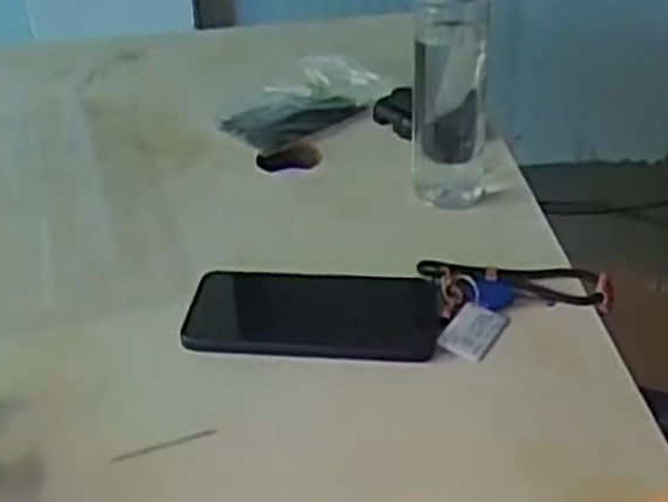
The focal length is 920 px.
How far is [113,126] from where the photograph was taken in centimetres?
87.7

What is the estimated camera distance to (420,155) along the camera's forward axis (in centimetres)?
78.4

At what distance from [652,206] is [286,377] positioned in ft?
6.671

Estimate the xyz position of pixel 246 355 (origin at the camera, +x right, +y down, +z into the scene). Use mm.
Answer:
(-57, 68, 597)

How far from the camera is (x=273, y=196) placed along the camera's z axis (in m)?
0.788

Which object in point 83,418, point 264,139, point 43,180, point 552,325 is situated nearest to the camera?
point 83,418

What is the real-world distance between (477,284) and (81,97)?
1.554 feet

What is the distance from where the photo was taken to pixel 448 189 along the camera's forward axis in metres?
0.761

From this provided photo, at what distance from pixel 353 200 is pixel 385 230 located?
1.44 inches

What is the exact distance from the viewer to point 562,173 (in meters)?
2.577

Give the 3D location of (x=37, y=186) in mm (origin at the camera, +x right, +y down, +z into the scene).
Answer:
(-246, -54, 760)

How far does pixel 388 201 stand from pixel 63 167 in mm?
279

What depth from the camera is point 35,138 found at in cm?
83.8

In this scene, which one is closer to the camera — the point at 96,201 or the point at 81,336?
the point at 81,336

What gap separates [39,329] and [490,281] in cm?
31.4

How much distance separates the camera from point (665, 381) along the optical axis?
3.893ft

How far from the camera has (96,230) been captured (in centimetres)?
71.6

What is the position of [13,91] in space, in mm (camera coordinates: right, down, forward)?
(-322, -160, 917)

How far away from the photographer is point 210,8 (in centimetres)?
202.9

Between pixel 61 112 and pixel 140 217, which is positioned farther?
pixel 61 112

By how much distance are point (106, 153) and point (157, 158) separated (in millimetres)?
46

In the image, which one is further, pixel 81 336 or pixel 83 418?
pixel 81 336

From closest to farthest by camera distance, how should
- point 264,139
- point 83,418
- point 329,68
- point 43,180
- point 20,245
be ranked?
1. point 83,418
2. point 20,245
3. point 43,180
4. point 264,139
5. point 329,68
